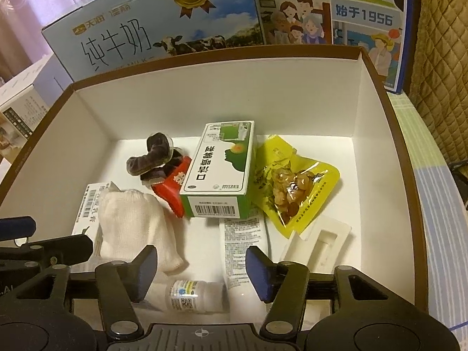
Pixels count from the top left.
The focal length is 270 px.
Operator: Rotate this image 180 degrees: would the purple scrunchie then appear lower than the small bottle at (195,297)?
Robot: Yes
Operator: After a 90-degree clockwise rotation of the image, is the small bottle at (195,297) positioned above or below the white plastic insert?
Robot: Above
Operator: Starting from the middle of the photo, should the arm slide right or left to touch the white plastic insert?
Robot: Right
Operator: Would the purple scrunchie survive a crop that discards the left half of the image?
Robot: No
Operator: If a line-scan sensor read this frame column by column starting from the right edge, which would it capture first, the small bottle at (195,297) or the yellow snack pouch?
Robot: The yellow snack pouch
